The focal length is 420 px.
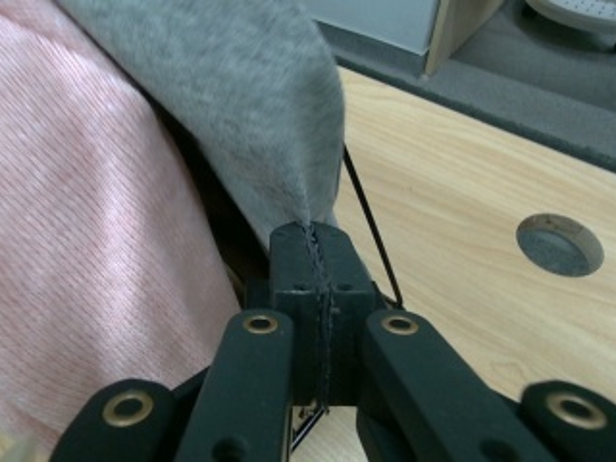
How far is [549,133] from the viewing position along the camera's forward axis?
4.004 feet

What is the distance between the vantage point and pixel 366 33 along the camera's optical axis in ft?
4.65

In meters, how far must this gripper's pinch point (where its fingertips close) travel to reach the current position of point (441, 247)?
0.19

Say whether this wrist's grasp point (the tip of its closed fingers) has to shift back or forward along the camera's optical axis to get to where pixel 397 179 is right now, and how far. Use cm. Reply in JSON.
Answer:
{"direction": "forward", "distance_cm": 20.2}

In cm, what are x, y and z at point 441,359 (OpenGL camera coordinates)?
(1.9, -1.9, -6.3)

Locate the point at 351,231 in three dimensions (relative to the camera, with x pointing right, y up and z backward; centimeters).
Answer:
(2.8, -0.1, -28.6)

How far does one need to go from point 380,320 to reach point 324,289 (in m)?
0.01

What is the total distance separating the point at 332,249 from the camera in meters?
0.10

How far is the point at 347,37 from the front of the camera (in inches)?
57.77

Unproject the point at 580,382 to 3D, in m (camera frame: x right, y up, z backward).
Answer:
(0.139, -0.078, -0.227)

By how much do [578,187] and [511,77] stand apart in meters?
1.25

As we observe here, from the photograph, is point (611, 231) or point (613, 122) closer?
point (611, 231)

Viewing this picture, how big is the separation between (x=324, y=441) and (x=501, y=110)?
51.19 inches

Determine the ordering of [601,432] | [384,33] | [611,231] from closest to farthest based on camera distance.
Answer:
[601,432]
[611,231]
[384,33]

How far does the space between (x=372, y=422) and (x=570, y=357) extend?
210mm

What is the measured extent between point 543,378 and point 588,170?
0.17 m

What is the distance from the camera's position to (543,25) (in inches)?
61.37

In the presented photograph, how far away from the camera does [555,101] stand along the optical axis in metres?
1.31

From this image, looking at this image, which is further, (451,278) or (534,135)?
(534,135)

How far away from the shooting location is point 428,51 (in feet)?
4.38

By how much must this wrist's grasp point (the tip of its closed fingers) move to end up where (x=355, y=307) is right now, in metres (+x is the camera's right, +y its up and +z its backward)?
(0.010, -0.008, 0.032)

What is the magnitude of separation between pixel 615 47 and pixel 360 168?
1.59 metres

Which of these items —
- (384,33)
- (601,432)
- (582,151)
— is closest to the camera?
(601,432)

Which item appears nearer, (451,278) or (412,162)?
(451,278)

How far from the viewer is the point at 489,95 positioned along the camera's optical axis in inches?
52.54

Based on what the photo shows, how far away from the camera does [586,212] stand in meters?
0.29

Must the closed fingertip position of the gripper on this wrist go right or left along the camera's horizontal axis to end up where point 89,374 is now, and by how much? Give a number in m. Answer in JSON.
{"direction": "left", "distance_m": 0.063}
